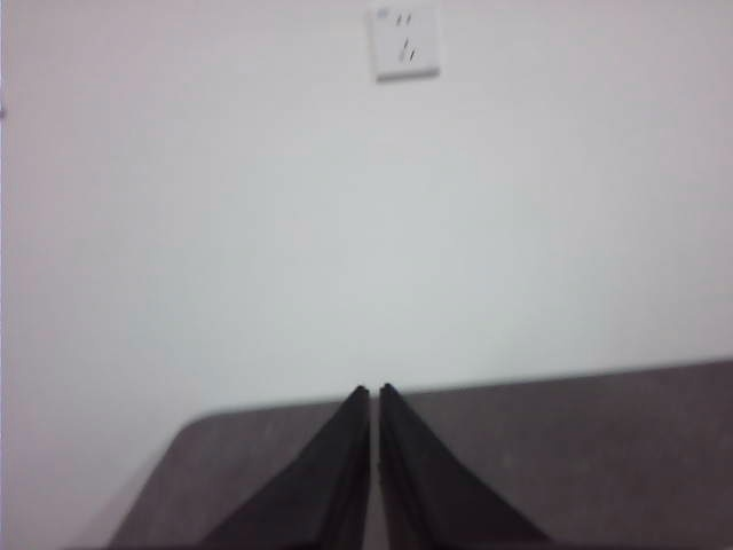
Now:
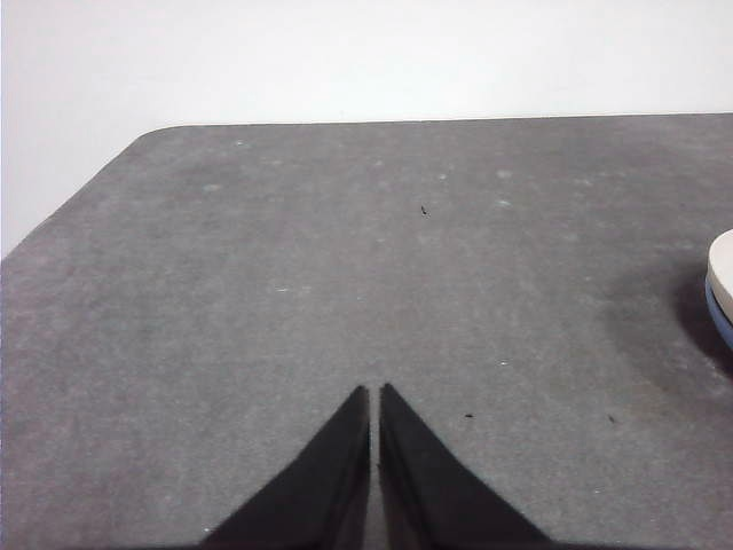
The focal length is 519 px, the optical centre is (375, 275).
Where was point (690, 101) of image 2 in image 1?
[663, 357]
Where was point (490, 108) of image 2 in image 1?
[487, 377]
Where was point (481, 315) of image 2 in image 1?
out of view
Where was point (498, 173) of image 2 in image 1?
[502, 463]
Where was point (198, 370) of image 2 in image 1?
out of view
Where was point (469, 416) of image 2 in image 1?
out of view
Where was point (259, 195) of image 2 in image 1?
hidden
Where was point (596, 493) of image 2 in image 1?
out of view
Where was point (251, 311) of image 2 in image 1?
out of view
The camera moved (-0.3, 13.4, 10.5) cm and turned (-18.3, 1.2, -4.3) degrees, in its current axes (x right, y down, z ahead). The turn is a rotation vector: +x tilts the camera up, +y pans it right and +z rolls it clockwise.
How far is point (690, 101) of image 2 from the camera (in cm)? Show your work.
Same point in image 1: (663, 357)
Lens distortion: small
Without the rotation = (663, 357) rotated by (18.3, -1.2, 4.3) degrees = (647, 211)
Parallax in y = 211 - 101 = 110 px
Pixels from centre = 211 - 275 = -64 px
Depth = (focal length · move down - pixels from centre · move ahead) / parallax = (519 · 13.4 - (-64) · 10.5) / 110 = (6954.6 - (-672)) / 110 = 7626.6 / 110 = 69.3 cm
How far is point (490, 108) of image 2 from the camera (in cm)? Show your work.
Same point in image 1: (487, 377)
Lens distortion: small
Without the rotation = (487, 377) rotated by (18.3, -1.2, 4.3) degrees = (473, 217)
Parallax in y = 217 - 108 = 109 px
Pixels from centre = 217 - 275 = -58 px
Depth = (focal length · move down - pixels from centre · move ahead) / parallax = (519 · 13.4 - (-58) · 10.5) / 109 = (6954.6 - (-609)) / 109 = 7563.6 / 109 = 69.4 cm
